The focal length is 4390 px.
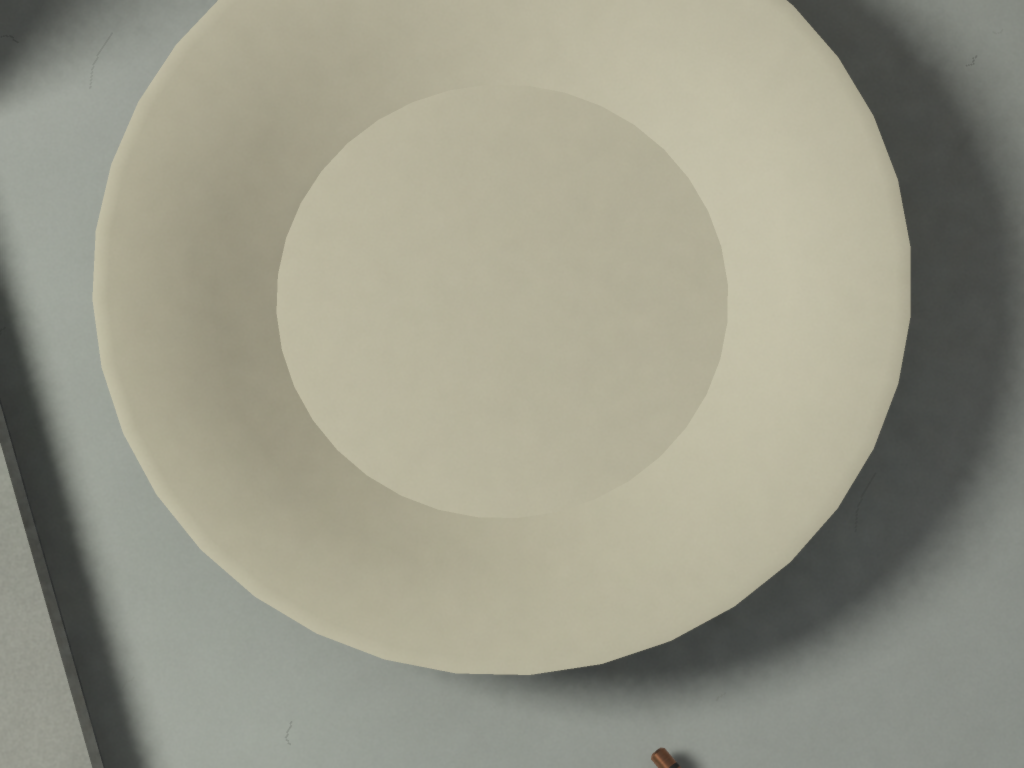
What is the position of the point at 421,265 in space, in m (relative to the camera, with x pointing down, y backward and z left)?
(-0.024, -0.880, 0.018)

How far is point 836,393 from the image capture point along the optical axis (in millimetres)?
860

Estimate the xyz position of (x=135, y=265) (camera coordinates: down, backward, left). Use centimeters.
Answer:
(-2.3, -86.5, 7.4)

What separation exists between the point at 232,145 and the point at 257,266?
0.97 inches

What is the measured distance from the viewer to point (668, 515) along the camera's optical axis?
2.825 feet

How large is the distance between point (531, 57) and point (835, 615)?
12.9cm

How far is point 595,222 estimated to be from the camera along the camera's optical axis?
34.75 inches

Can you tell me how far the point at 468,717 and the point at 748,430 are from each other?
79 millimetres

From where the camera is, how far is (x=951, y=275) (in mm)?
884

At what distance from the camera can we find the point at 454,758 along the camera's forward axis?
0.86 meters

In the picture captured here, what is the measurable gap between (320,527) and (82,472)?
0.169 ft

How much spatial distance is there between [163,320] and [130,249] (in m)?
0.01

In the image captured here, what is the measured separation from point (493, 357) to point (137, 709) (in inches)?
3.90

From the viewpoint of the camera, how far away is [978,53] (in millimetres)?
896

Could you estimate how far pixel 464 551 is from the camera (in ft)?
2.82

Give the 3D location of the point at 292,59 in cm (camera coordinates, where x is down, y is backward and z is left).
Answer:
(-6.5, -88.2, 4.4)

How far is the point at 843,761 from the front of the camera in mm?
858

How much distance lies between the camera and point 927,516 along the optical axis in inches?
34.28
